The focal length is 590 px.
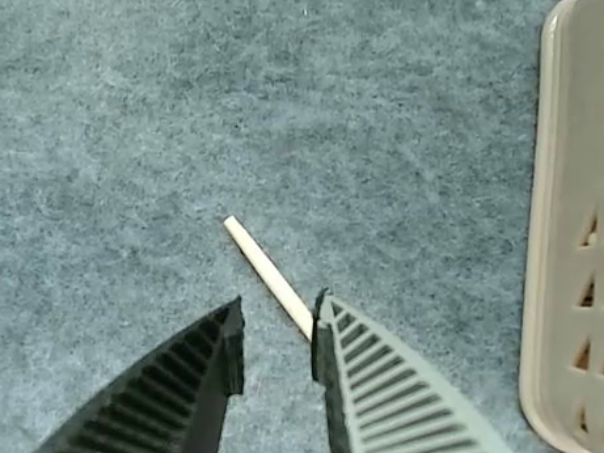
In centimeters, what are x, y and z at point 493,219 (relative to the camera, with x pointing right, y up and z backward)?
(5.9, 0.2, -18.6)

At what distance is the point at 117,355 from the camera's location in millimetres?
183

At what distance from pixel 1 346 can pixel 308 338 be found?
9.8 centimetres

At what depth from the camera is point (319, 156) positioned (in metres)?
0.190

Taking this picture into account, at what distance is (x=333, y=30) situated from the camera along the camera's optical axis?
196 millimetres

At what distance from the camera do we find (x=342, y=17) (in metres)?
0.196

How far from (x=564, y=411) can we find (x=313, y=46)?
13.0 cm

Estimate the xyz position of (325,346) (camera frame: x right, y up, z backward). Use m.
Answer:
(0.005, -0.023, -0.114)

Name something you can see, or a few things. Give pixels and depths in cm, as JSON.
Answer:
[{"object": "single loose wooden chopstick", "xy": [265, 270], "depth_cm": 18.4}]

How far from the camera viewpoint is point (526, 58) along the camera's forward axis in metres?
0.193

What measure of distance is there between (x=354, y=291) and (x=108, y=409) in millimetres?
103

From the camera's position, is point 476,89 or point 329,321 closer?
point 329,321

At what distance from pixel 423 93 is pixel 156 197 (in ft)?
0.303

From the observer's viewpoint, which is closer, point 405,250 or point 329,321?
point 329,321

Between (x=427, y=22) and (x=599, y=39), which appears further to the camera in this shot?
(x=427, y=22)

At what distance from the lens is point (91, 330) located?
18.5 centimetres

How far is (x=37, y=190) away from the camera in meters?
0.192

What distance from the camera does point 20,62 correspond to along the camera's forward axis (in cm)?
19.8
